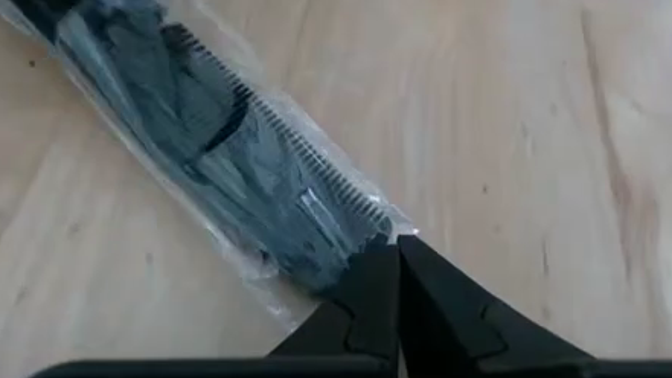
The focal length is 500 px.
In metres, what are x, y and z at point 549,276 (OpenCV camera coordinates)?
(0.043, 0.018, 0.100)

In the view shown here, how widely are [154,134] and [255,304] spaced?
0.129ft

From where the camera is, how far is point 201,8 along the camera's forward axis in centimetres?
11.3

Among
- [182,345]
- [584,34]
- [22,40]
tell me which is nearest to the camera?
[182,345]

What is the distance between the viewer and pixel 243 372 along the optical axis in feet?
0.12

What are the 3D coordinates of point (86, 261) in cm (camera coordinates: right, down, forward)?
(-4.3, 1.2, 8.6)

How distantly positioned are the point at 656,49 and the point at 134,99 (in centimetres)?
13.7

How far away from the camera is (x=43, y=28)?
10.4 cm

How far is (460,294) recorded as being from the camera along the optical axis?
77 millimetres

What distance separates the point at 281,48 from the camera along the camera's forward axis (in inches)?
4.41

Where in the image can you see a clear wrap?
(363, 226)

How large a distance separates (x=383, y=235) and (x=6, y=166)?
71mm

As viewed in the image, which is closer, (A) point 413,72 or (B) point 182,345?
(B) point 182,345

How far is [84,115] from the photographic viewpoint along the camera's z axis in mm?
99

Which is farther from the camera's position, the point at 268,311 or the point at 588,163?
the point at 588,163

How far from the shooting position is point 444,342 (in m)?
0.07

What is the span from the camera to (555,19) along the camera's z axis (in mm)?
132

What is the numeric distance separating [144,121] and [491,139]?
7.5 centimetres
